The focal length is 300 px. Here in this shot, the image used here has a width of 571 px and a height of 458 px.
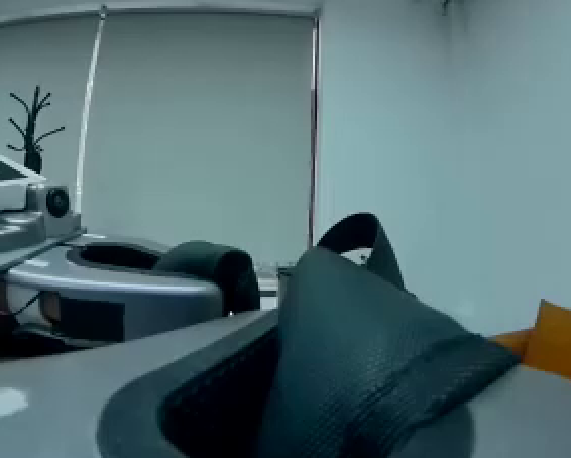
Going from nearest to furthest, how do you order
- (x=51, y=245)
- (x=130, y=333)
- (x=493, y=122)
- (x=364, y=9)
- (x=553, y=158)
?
(x=130, y=333)
(x=51, y=245)
(x=553, y=158)
(x=493, y=122)
(x=364, y=9)

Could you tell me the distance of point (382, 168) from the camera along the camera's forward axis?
2.013 metres

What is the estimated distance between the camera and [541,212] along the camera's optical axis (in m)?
1.339

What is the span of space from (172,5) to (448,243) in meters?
2.794

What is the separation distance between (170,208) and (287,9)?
1.745 m

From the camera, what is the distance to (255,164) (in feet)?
7.026

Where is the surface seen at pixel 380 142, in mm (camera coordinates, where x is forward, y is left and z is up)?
(1987, -660, 591)

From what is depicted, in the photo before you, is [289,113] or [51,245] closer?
[51,245]

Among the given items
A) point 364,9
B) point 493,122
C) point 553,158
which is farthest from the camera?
point 364,9

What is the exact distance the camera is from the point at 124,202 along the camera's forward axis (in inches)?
84.92

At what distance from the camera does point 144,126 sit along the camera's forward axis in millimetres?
2083

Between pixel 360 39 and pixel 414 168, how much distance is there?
102.8 centimetres

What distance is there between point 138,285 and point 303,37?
240.4 cm

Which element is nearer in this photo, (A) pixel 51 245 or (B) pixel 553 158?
(A) pixel 51 245

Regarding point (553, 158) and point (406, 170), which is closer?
point (553, 158)

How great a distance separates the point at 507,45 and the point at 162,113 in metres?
2.433

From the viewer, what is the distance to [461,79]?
186.3cm

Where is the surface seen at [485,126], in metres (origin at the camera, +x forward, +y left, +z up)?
(1.740, -1.359, 0.656)

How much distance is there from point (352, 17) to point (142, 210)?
2.126 metres

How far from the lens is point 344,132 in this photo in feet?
6.472

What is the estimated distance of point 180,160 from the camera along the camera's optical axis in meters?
2.125

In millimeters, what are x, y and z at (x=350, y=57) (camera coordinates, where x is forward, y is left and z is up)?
(1898, -455, 1204)

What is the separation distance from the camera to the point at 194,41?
6.552 feet
